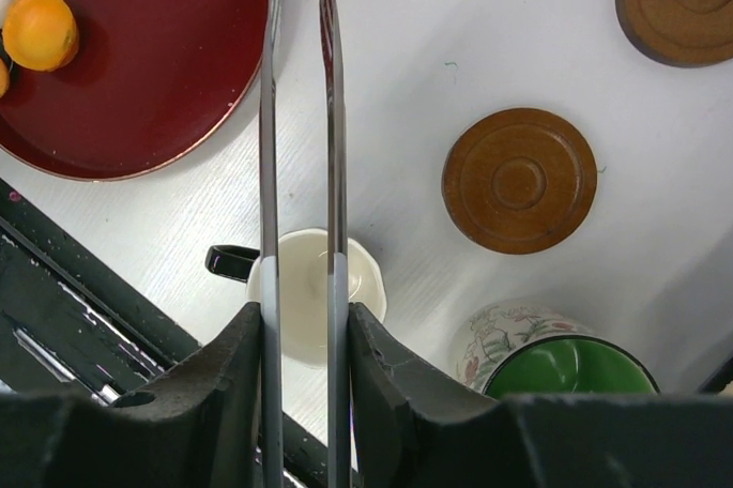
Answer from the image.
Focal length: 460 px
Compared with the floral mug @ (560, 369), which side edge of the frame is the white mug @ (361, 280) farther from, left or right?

right

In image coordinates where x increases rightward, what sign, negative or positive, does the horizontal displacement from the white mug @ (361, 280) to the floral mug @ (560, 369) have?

positive

